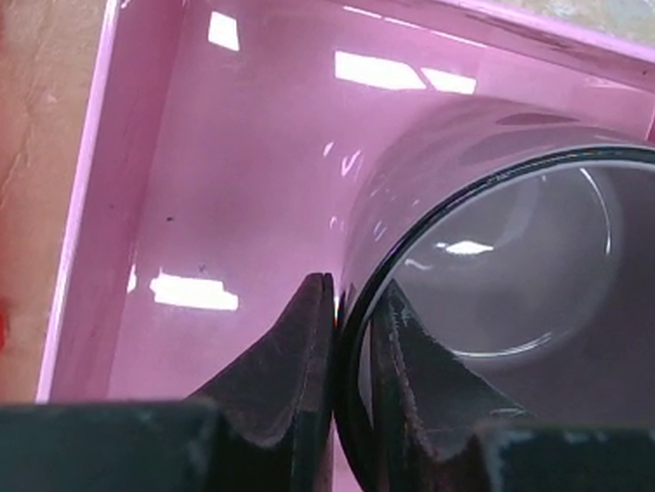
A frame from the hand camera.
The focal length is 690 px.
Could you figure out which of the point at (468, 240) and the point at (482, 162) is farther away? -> The point at (468, 240) is farther.
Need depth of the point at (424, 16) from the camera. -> The point at (424, 16) sits about 0.167 m away.
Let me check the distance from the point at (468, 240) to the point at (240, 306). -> ~0.071 m
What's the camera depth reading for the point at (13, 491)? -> Roughly 0.033 m.
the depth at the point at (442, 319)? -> Looks like 0.196 m.
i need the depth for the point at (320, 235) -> It's roughly 0.207 m from the lens.
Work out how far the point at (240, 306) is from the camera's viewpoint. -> It's about 0.211 m away.
